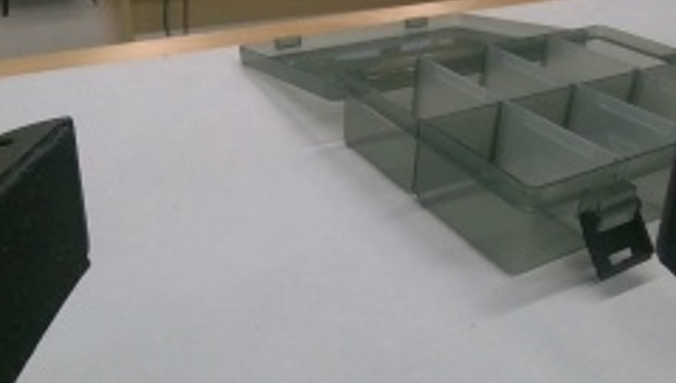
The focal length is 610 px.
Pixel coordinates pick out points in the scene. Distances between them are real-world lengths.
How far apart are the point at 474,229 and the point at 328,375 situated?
93 mm

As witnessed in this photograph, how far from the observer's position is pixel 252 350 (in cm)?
20.5

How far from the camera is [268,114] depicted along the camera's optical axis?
359 mm

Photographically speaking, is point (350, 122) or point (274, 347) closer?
point (274, 347)

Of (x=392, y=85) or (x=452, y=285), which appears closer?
(x=452, y=285)

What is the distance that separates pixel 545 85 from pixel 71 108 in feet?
0.889

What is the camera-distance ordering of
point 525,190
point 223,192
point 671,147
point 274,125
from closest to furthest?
1. point 525,190
2. point 671,147
3. point 223,192
4. point 274,125

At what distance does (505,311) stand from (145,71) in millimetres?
294

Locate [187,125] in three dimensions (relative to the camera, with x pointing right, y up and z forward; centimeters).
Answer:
(-8.6, 3.8, 34.3)

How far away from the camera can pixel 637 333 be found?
8.75 inches

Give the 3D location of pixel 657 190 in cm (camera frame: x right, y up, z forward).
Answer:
(13.1, 0.1, 25.9)

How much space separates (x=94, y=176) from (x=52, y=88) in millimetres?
121

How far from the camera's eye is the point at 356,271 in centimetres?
24.2

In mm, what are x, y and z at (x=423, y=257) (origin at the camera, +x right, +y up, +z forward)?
(34, -26, 252)

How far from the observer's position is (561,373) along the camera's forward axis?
0.205 metres

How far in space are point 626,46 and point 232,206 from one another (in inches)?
10.46

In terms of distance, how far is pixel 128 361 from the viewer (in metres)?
0.198

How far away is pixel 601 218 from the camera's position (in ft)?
0.769

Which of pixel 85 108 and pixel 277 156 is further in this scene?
pixel 85 108

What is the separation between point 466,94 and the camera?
0.305 metres

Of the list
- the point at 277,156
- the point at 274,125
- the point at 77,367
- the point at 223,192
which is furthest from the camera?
the point at 274,125

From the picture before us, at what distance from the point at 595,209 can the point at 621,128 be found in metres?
0.077

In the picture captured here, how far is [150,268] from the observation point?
23.7 cm
